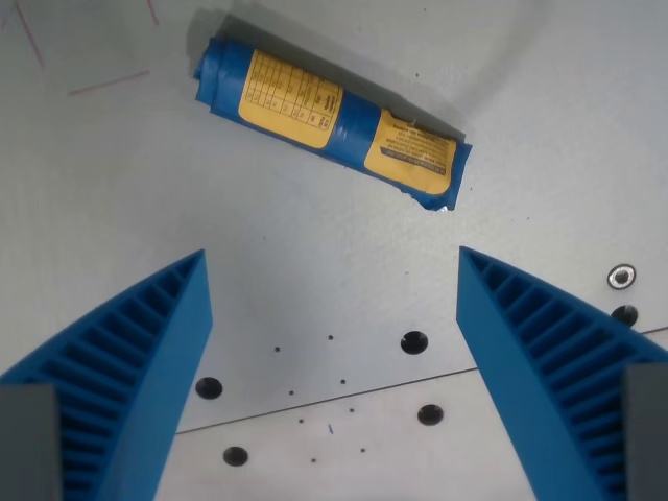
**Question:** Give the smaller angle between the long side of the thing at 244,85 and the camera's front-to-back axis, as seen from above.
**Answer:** ~62°

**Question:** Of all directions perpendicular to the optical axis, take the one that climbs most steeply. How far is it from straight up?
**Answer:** ~66°

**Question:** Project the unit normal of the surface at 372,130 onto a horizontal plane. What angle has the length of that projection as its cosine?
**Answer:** ~76°

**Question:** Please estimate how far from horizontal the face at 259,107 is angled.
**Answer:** ~17°

